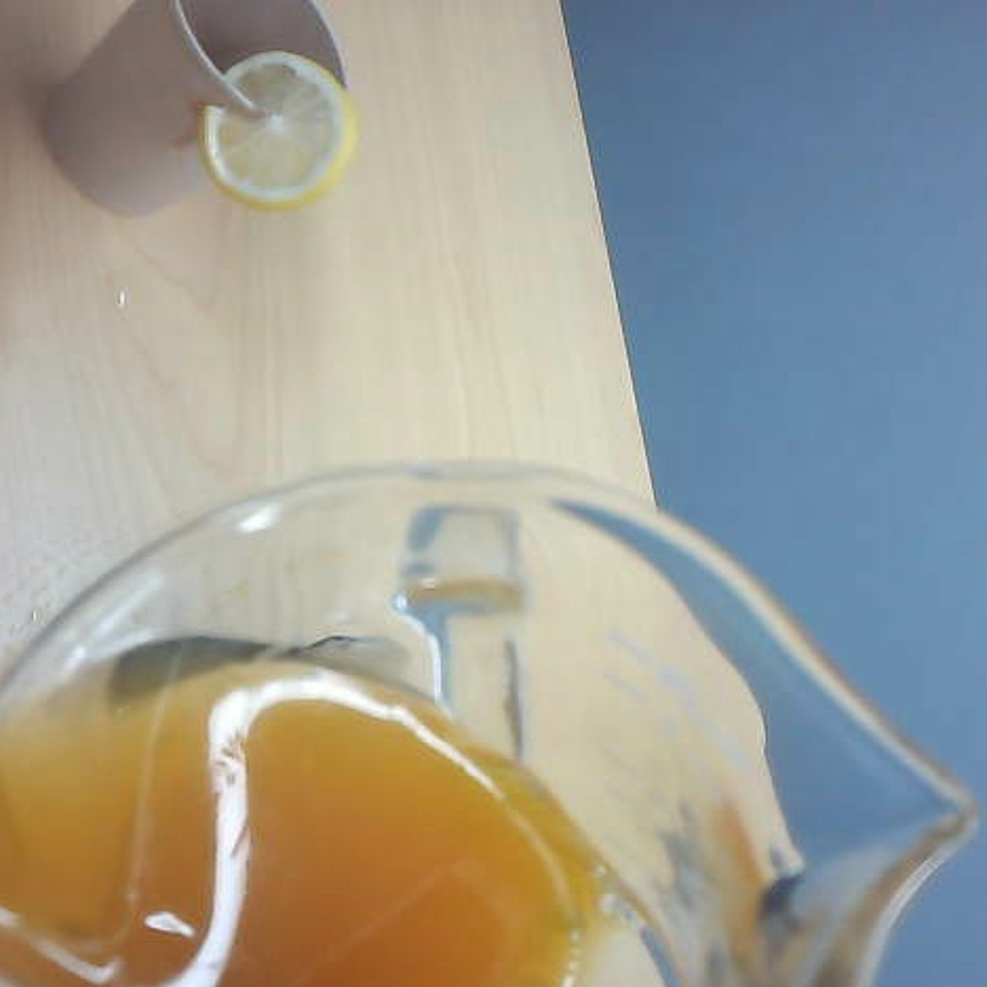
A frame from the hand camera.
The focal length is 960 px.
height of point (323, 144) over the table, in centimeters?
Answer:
11
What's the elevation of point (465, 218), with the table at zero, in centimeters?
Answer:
0
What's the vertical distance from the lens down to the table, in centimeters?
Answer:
30
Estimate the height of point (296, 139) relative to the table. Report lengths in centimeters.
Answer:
10
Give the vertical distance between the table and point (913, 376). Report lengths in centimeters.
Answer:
19
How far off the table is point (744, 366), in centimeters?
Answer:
9
